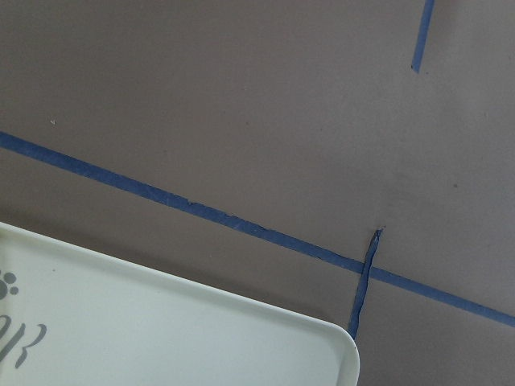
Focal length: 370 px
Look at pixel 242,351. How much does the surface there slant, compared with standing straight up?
90 deg
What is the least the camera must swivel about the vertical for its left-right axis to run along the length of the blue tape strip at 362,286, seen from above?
72 deg
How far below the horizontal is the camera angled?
70 deg
